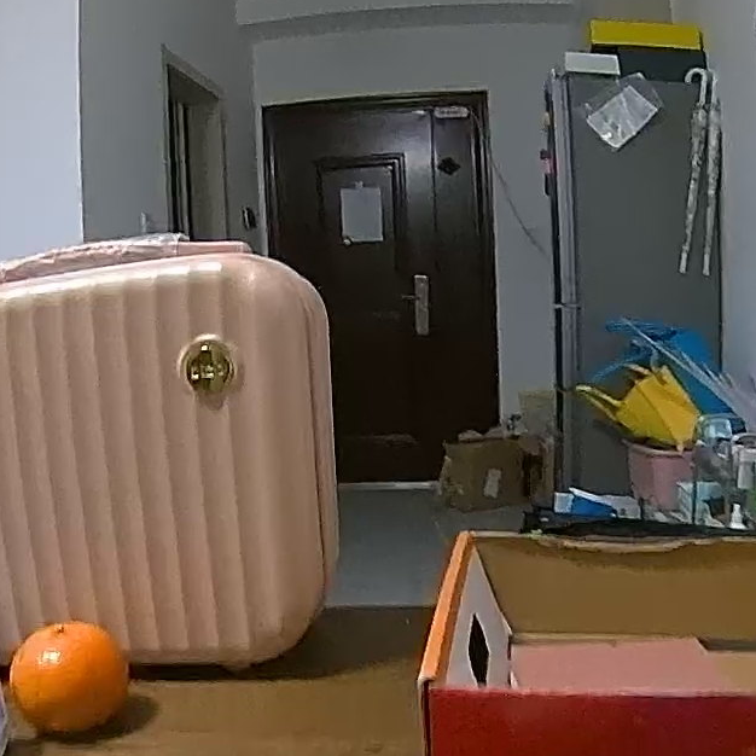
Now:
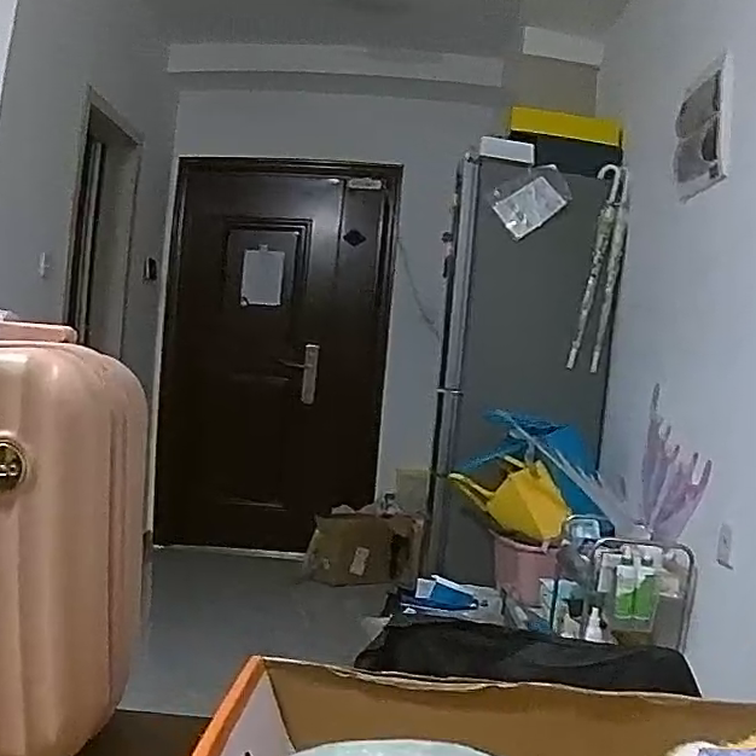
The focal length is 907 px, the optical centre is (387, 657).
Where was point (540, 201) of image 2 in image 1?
[632, 110]
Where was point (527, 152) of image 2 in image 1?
[611, 64]
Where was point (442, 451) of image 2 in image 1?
[565, 365]
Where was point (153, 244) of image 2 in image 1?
[249, 193]
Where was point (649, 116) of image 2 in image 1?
[727, 17]
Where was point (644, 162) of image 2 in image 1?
[729, 63]
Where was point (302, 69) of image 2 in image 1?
[371, 7]
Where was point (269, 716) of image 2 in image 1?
[483, 589]
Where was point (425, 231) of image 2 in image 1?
[518, 152]
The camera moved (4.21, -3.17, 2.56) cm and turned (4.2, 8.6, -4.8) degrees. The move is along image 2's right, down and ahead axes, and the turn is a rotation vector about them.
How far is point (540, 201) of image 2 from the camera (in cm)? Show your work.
Same point in image 1: (632, 110)
Lens distortion: too large to triangulate
Depth by eye: about 269.5 cm
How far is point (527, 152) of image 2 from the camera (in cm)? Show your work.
Same point in image 1: (611, 64)
Lens distortion: too large to triangulate
Depth by eye: about 267.0 cm
